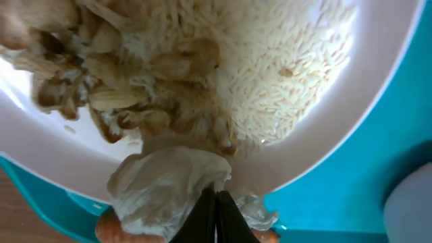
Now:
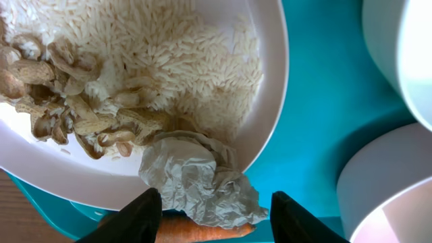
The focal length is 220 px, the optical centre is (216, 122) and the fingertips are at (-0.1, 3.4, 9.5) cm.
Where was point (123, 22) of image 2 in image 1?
out of view
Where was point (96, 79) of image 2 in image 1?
[135, 34]
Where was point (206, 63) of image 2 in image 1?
[280, 33]
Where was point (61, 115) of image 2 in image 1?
[76, 80]
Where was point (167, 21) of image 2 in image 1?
out of view
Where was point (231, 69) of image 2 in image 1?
[308, 46]
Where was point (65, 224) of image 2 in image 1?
[55, 214]
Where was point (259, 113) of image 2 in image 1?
[328, 106]
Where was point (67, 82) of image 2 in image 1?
[99, 30]
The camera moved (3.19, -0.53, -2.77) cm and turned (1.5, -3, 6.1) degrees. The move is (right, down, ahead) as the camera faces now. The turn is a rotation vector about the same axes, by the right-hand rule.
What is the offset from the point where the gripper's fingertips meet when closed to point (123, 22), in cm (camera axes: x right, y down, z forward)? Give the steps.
Same point in image 1: out of view, so can't triangulate
Depth ≈ 10.1 cm
Right of the camera = (x − centre x) × depth ÷ focal length = (123 − 216) × 10.1 ÷ 220 = -4.3 cm
Down from the camera = (y − centre y) × depth ÷ focal length = (22 − 122) × 10.1 ÷ 220 = -4.6 cm
From the fingertips = (right, down, depth) − fingertips = (-4.3, -4.6, 10.1) − (-0.1, 3.4, 9.5) = (-4.2, -8.0, 0.6) cm
If I closed now, would that point be between the fingertips? no
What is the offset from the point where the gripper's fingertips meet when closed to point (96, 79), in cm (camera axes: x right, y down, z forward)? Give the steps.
Same point in image 1: (135, 34)
Lens distortion: small
Corrected for the turn = (135, 34) rotated by (-1.5, 3, -6.1) degrees = (140, 50)
Parallax in x = 140 − 96 = 44 px
Pixels from centre = 140 − 216 = -76 px
Depth = (focal length × move right − pixels from centre × move ahead) ÷ parallax = (220 × 3.19 − (-76) × (-2.77)) ÷ 44 = (701.8 − 210.52) ÷ 44 = 491.28 ÷ 44 = 11.2 cm
Right of the camera = (x − centre x) × depth ÷ focal length = (96 − 216) × 11.2 ÷ 220 = -6.1 cm
Down from the camera = (y − centre y) × depth ÷ focal length = (79 − 122) × 11.2 ÷ 220 = -2.2 cm
From the fingertips = (right, down, depth) − fingertips = (-6.1, -2.2, 11.2) − (-0.1, 3.4, 9.5) = (-6.0, -5.6, 1.7) cm
If I closed now, would that point be between the fingertips? no
